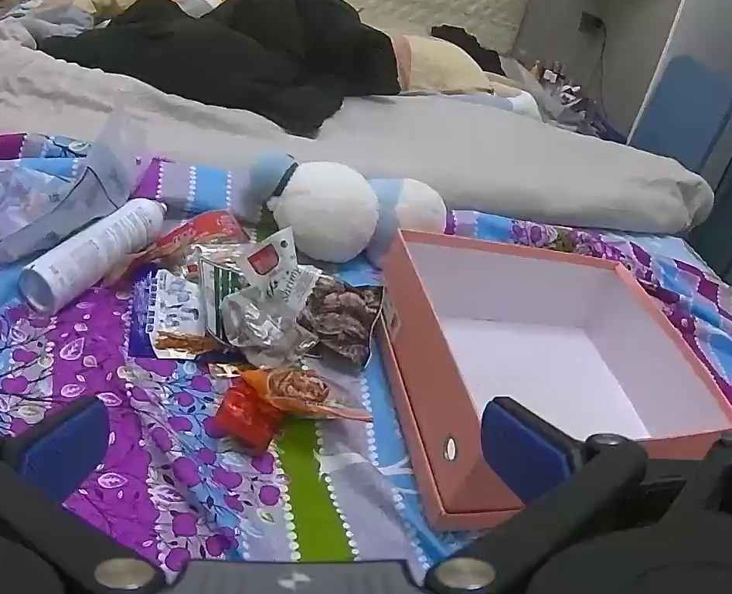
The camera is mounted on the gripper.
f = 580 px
Query: Which object lies further away from the lens, the point at column 624, row 402 or the point at column 551, row 457?
[A] the point at column 551, row 457
[B] the point at column 624, row 402
Result: B
Query: From the camera, how far is the point at column 667, row 46?
[A] 272.9 cm
[B] 189.7 cm
Result: B
Query: How far from the camera would you say the point at column 383, row 25 is?
[A] 191.3 cm
[B] 353.1 cm
[C] 56.2 cm
[D] 103.7 cm
Result: A
Query: How far back from the lens is the point at column 387, row 528?
[A] 47.6 cm
[B] 66.9 cm
Result: A
Query: Tell me the distance from the viewpoint to the point at column 76, row 226.
[A] 14.9 cm
[B] 58.9 cm
[C] 117.1 cm
[D] 29.6 cm
Result: B
Query: What's the distance to the point at column 260, row 345 from the camera position?
[A] 21.5 cm
[B] 35.3 cm
[C] 95.3 cm
[D] 58.0 cm
Result: D
